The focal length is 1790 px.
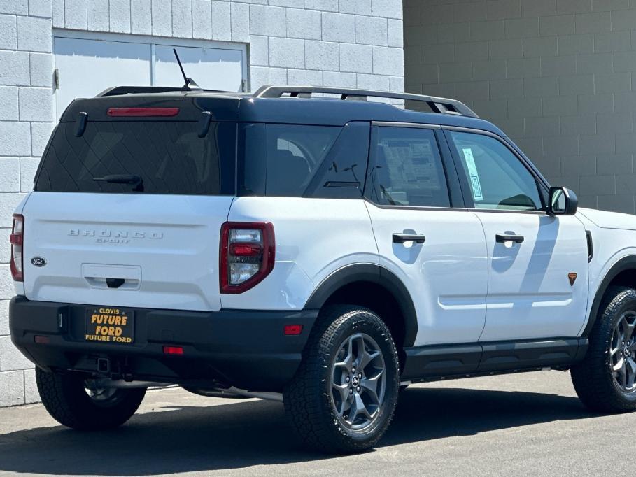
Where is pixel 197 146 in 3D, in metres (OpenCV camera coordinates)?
(-0.66, -0.50, 9.73)

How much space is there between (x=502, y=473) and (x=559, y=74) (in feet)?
43.0

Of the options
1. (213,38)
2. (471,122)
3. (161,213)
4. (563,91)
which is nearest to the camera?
(161,213)

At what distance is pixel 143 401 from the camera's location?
44.9ft

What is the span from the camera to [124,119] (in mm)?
10167

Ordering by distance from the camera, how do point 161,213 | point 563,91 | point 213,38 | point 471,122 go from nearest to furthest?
point 161,213, point 471,122, point 213,38, point 563,91

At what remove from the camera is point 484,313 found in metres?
11.2

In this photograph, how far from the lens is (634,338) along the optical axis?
12.8 m

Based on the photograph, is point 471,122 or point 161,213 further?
point 471,122

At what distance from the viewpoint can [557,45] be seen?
21892mm

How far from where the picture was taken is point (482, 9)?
22.5 m

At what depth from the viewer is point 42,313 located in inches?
396

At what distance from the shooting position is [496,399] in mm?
13767

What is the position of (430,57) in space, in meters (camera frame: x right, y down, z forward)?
(1.44, -2.31, 22.79)

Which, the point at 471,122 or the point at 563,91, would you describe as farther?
the point at 563,91

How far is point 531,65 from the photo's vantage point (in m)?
22.1

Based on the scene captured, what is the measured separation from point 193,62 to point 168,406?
10.4 ft

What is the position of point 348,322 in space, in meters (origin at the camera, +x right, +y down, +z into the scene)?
(0.17, 0.46, 9.91)

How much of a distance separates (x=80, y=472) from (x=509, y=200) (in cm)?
372

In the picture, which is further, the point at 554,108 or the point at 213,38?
the point at 554,108

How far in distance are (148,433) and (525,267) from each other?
2653 millimetres

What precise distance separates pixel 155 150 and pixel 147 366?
3.95 feet

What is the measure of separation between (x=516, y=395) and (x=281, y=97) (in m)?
4.64
